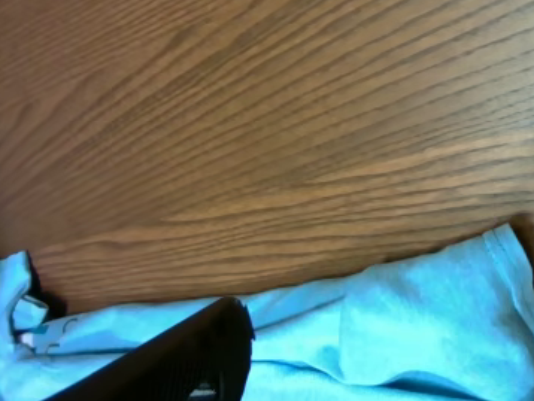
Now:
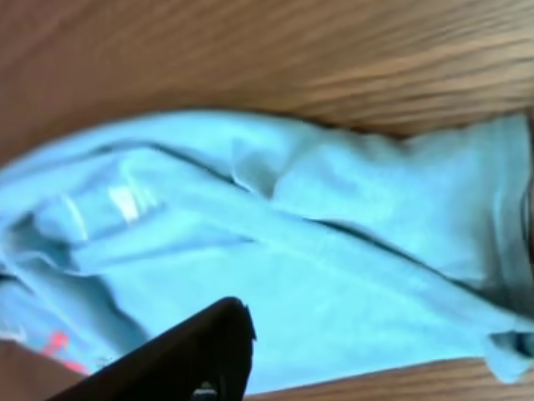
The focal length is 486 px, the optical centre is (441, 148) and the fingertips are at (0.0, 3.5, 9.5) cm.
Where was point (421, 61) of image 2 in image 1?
[415, 162]
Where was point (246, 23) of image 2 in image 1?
[264, 128]
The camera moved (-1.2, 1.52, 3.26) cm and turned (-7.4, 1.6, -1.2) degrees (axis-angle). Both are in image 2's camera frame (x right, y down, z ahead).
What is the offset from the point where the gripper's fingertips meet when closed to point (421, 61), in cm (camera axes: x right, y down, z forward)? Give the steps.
Same point in image 1: (415, 162)
Lens distortion: small
Without the rotation = (415, 162) rotated by (7.4, -1.6, 1.2) degrees = (402, 98)
Shift in y = 98 − 61 = 37 px
Pixels from centre = 98 − 148 = -50 px
Depth = (focal length × move down − pixels from centre × move ahead) ÷ shift = (486 × 1.52 − (-50) × 3.26) ÷ 37 = (738.72 − (-163)) ÷ 37 = 901.72 ÷ 37 = 24.4 cm
Right of the camera = (x − centre x) × depth ÷ focal length = (421 − 441) × 24.4 ÷ 486 = -1.0 cm
Down from the camera = (y − centre y) × depth ÷ focal length = (61 − 148) × 24.4 ÷ 486 = -4.4 cm
Offset = (right, down, depth) − fingertips = (-1.0, -4.4, 24.4) − (0.0, 3.5, 9.5) = (-1.0, -7.9, 14.9) cm
Between the fingers? no
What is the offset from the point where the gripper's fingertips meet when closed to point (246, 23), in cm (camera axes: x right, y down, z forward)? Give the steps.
Same point in image 1: (264, 128)
Lens distortion: small
Without the rotation = (264, 128) rotated by (7.4, -1.6, 1.2) degrees = (247, 60)
Shift in y = 60 − 23 = 37 px
Pixels from centre = 60 − 148 = -88 px
Depth = (focal length × move down − pixels from centre × move ahead) ÷ shift = (486 × 1.52 − (-88) × 3.26) ÷ 37 = (738.72 − (-286.88)) ÷ 37 = 1025.6 ÷ 37 = 27.7 cm
Right of the camera = (x − centre x) × depth ÷ focal length = (246 − 441) × 27.7 ÷ 486 = -11.1 cm
Down from the camera = (y − centre y) × depth ÷ focal length = (23 − 148) × 27.7 ÷ 486 = -7.1 cm
Offset = (right, down, depth) − fingertips = (-11.1, -7.1, 27.7) − (0.0, 3.5, 9.5) = (-11.1, -10.6, 18.2) cm
Between the fingers? no
